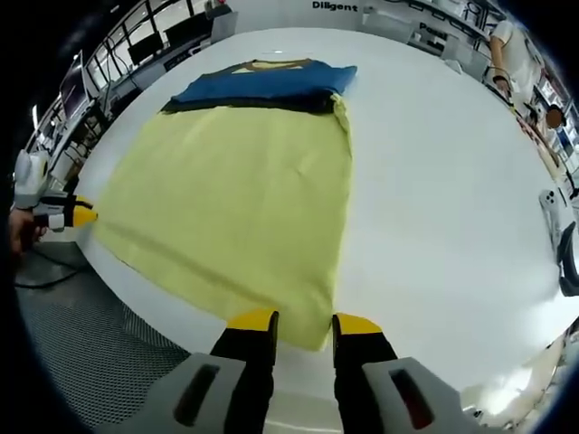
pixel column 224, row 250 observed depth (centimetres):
13.9
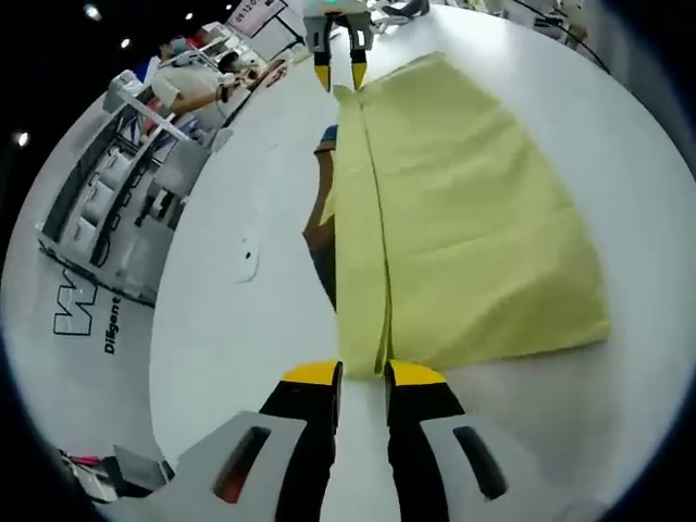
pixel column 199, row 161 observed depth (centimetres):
165.0
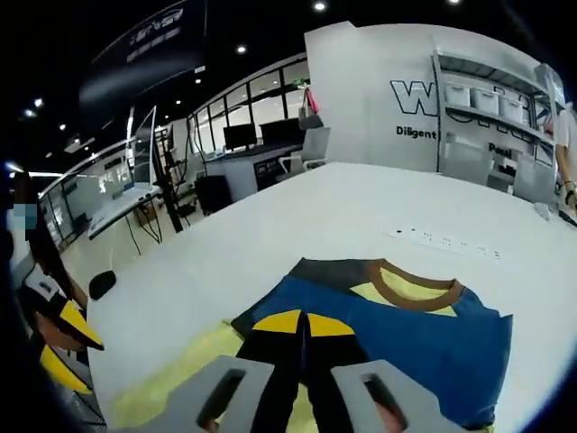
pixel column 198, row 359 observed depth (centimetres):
12.1
